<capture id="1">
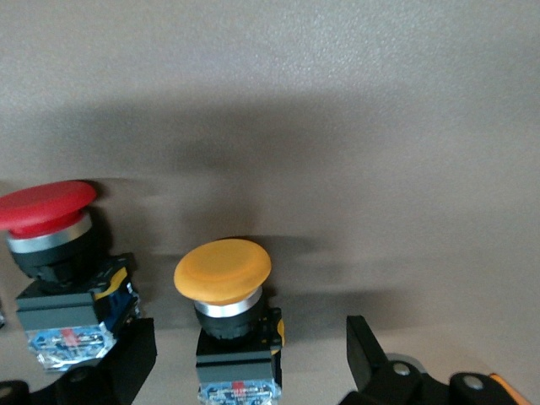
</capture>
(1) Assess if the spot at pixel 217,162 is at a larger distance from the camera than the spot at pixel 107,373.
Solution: yes
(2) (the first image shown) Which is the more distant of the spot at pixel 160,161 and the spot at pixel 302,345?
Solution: the spot at pixel 302,345
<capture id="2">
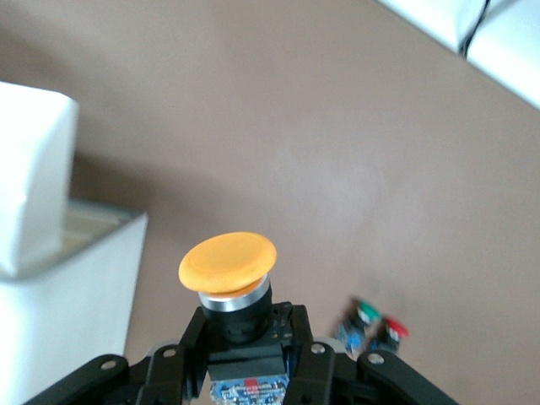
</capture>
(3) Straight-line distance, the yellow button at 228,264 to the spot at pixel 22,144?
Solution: 22.3 centimetres
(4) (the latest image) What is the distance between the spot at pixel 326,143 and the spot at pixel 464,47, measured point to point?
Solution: 25.7 centimetres
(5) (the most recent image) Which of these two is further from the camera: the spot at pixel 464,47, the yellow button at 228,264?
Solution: the spot at pixel 464,47
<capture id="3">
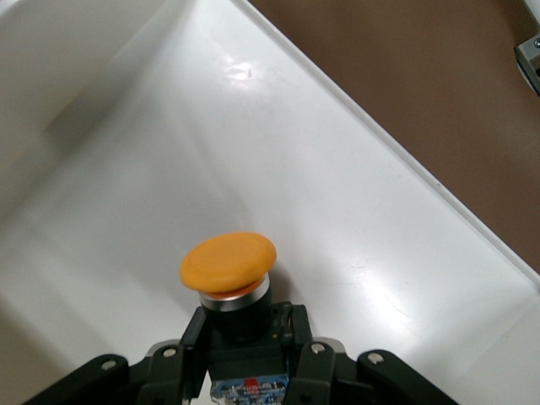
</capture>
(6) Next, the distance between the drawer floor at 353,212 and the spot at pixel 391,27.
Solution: 30.4 centimetres
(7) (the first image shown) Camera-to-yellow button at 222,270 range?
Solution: 13.1 centimetres
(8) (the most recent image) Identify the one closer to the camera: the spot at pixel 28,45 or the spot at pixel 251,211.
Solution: the spot at pixel 28,45
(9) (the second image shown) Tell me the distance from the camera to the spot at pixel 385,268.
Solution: 53.4 centimetres
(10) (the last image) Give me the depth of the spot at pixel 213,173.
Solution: 17.6 centimetres
